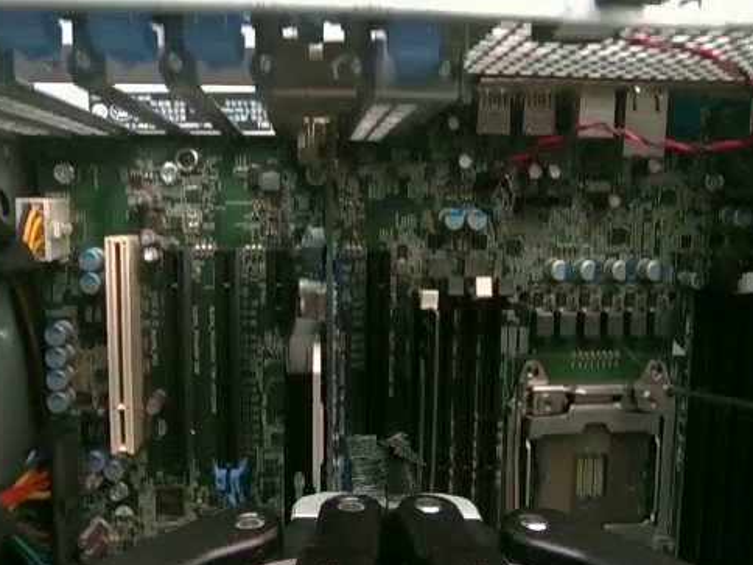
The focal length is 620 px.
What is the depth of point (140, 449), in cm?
25.4
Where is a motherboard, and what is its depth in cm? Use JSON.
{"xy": [447, 305], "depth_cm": 25.0}
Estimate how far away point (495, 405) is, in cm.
26.1
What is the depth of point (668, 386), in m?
0.266
